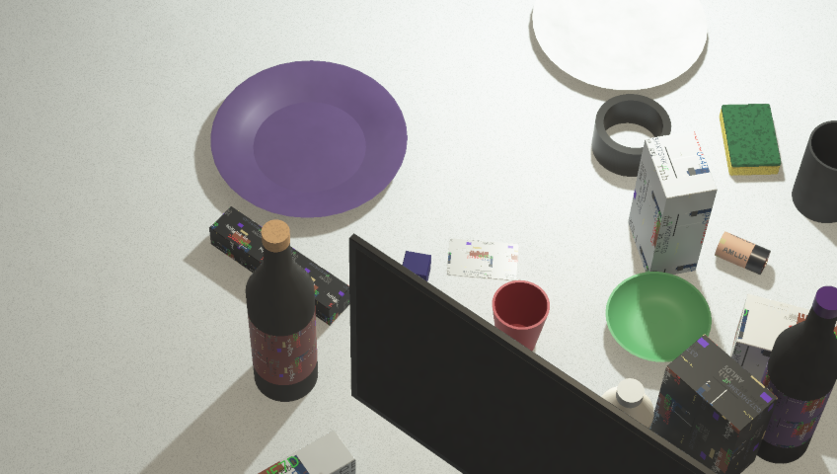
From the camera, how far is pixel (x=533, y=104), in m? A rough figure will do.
2.4
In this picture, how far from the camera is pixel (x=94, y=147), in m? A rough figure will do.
2.4
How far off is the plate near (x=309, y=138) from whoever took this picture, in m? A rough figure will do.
2.4
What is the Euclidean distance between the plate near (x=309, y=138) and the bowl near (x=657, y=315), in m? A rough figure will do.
0.5
